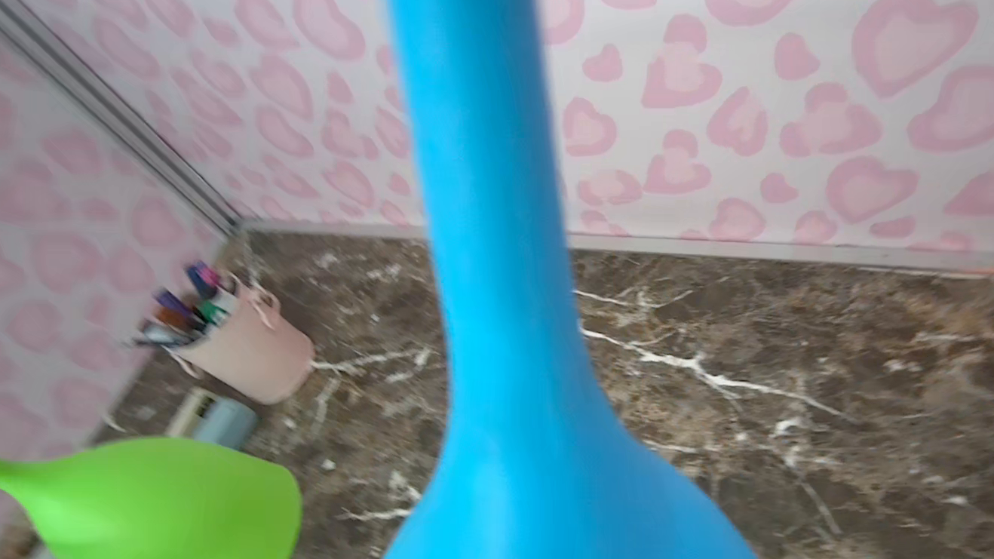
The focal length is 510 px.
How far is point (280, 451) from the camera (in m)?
0.558
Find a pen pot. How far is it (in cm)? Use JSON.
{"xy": [254, 351], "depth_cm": 54.1}
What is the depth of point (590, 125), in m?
0.499
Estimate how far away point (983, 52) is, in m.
0.357
